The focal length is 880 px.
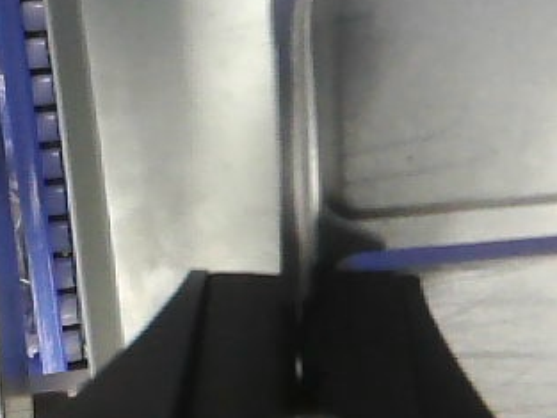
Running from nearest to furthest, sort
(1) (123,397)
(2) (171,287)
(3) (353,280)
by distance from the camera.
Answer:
(1) (123,397)
(3) (353,280)
(2) (171,287)

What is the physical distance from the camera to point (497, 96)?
0.159m

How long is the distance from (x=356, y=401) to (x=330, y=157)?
70 mm

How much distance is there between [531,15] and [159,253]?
168mm

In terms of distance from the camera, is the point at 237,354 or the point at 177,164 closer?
the point at 237,354

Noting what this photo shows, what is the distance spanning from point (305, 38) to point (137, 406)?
86 mm

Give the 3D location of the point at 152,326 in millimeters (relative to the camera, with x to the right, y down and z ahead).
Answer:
(-15, 14, 105)

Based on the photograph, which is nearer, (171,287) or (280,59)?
(280,59)

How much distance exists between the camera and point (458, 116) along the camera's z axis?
0.518ft

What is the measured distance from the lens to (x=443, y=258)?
16.3 centimetres

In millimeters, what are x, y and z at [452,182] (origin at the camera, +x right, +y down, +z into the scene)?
(32, -5, 160)

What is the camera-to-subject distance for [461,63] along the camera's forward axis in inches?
6.13

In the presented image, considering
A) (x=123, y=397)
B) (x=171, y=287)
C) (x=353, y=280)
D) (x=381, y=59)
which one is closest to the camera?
(x=123, y=397)

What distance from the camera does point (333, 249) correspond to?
151mm

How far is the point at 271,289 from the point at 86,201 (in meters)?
0.182

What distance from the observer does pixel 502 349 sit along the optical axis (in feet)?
0.560

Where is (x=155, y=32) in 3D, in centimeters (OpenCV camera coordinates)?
(-4.2, -6.0, 29.8)

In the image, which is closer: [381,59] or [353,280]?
[353,280]

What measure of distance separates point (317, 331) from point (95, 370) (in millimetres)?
184

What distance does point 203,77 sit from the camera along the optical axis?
30.0cm

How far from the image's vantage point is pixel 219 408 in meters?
0.093

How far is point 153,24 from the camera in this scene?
298mm

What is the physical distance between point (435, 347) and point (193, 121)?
0.676 feet
